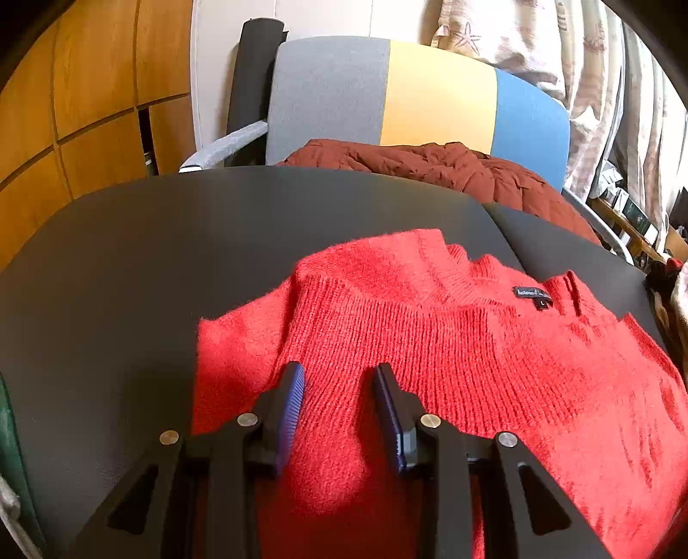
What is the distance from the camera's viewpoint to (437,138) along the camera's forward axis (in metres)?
0.701

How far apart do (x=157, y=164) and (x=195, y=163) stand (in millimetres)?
617

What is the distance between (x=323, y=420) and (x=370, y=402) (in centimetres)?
2.2

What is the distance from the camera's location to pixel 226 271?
19.2 centimetres

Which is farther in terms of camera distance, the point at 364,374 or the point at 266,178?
the point at 266,178

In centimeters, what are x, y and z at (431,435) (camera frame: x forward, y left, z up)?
(7.0, -2.9, -4.2)

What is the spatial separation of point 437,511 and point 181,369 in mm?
147

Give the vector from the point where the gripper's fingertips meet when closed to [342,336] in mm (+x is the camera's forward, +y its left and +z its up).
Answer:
(2, -2, 16)

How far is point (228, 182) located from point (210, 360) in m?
0.286

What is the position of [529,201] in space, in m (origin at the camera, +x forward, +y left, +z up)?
(0.437, -0.415, 0.214)

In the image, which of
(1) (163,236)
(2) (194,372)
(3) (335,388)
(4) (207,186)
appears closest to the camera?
(3) (335,388)

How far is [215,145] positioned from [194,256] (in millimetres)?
490

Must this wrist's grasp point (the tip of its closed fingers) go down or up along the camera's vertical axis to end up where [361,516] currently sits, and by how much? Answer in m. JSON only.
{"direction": "down", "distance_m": 0.045}

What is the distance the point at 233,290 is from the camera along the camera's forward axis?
0.179 meters

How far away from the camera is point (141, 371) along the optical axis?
0.416 feet

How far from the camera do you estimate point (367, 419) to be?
0.334 ft

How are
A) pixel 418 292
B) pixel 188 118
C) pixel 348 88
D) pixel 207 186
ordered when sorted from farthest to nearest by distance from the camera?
1. pixel 188 118
2. pixel 348 88
3. pixel 207 186
4. pixel 418 292

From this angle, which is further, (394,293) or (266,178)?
(266,178)

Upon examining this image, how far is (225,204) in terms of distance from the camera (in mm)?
267

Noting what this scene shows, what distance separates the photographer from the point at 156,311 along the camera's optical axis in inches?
6.27

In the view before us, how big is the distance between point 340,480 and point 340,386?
0.138 feet

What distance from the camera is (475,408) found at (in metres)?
0.106

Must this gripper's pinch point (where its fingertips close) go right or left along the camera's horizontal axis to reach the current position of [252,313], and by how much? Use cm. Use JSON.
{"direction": "left", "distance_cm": 4.9}

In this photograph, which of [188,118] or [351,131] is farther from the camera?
[188,118]

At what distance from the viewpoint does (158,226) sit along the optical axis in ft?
0.775

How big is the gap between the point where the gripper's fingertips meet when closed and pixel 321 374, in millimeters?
15

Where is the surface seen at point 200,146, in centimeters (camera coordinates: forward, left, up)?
(104.8, 70.1, 77.7)
